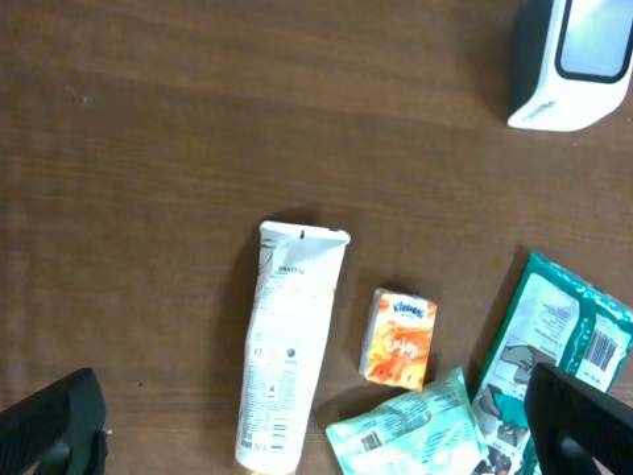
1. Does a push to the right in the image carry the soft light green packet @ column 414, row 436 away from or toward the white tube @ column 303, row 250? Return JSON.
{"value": "away from"}
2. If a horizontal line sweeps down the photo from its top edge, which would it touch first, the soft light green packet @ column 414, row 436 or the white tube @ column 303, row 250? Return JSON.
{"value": "the white tube"}
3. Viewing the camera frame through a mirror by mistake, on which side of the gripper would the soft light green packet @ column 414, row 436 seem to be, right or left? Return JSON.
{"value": "left"}
